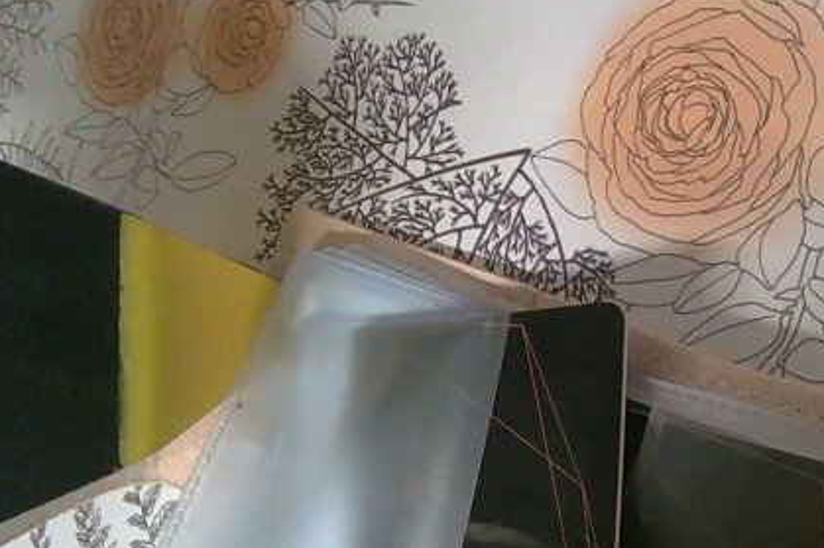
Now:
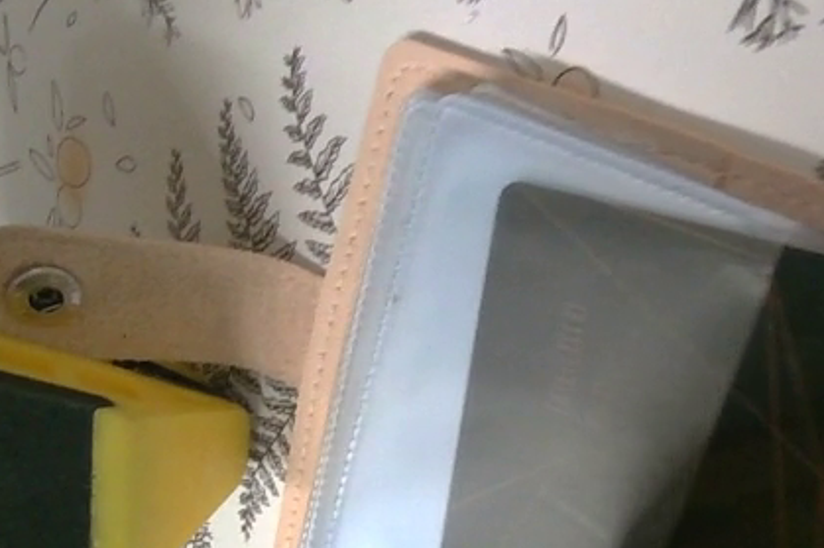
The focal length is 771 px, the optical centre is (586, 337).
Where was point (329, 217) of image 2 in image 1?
[152, 544]
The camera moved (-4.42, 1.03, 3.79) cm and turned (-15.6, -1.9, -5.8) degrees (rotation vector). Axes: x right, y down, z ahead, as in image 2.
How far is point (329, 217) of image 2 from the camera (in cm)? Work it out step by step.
Match in image 1: (152, 544)
Lens distortion: small
With the camera's turn undone = (152, 544) rotated by (15.6, 1.9, 5.8) degrees = (189, 287)
Parallax in x = 189 - 329 = -140 px
Pixels from centre = 189 - 586 = -397 px
Depth = (focal length × move right - pixels from centre × move ahead) / parallax = (771 × (-4.42) - (-397) × 3.79) / (-140) = (-3407.82 - (-1504.63)) / (-140) = -1903.19 / (-140) = 13.6 cm
